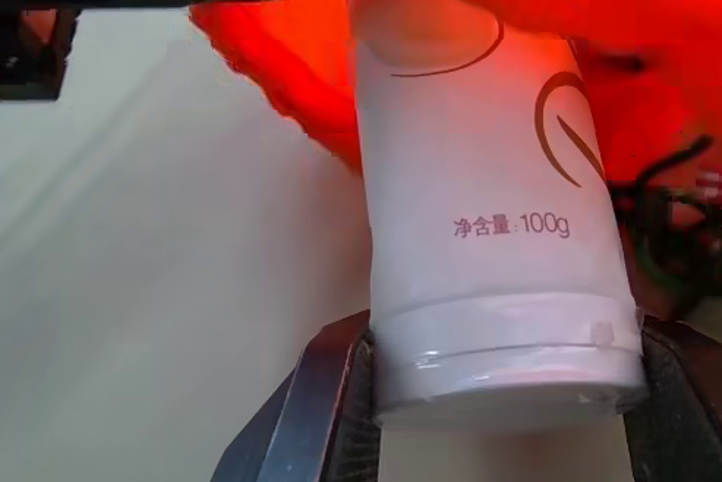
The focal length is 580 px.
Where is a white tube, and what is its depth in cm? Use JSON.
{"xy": [484, 210], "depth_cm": 8.3}
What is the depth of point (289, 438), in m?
0.065
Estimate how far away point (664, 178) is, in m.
0.112
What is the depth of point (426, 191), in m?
0.088
